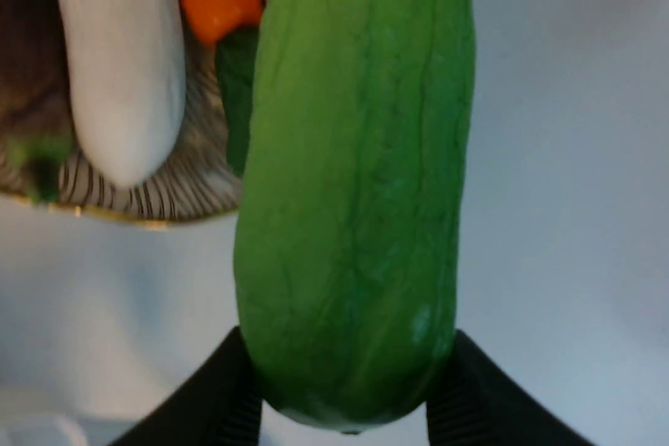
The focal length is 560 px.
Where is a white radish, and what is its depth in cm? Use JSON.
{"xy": [125, 44], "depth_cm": 21.1}
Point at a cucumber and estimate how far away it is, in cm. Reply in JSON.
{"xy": [348, 223], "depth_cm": 8.8}
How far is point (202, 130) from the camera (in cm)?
25.5
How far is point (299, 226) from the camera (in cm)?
9.0
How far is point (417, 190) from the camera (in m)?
0.09
